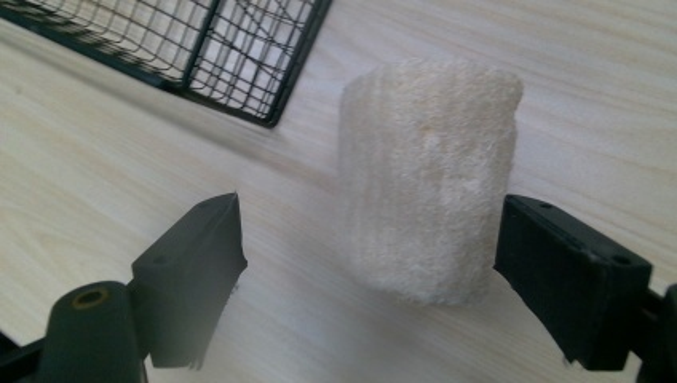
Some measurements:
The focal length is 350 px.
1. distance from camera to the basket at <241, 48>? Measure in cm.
18.7 cm, roughly.
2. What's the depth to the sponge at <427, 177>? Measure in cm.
Roughly 10.9 cm.
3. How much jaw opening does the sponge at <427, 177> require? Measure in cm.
I'd put it at 5.8 cm.
